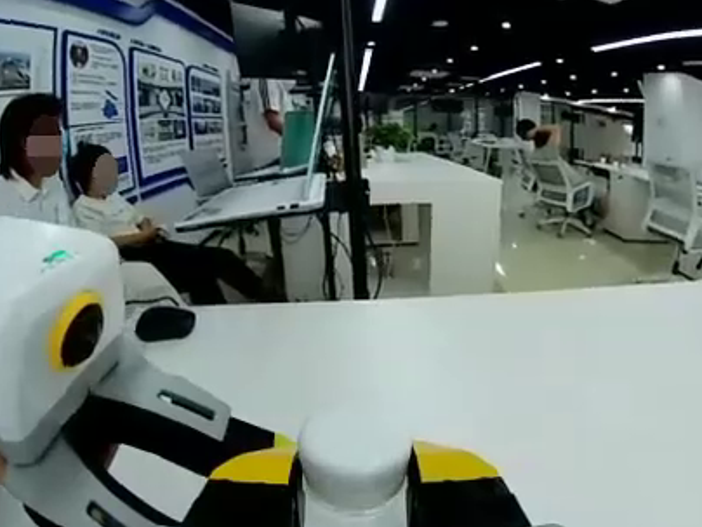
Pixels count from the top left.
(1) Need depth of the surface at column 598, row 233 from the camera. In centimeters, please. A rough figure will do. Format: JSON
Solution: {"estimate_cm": 355}
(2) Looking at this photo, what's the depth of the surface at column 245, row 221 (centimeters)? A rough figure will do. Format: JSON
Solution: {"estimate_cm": 62}
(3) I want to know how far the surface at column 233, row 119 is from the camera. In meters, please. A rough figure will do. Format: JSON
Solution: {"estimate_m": 4.29}
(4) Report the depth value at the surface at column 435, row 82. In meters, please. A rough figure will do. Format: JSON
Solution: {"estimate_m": 4.96}
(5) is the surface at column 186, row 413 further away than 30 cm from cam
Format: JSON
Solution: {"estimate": false}
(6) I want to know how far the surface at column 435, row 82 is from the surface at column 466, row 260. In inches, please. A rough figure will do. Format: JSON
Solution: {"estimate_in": 157}
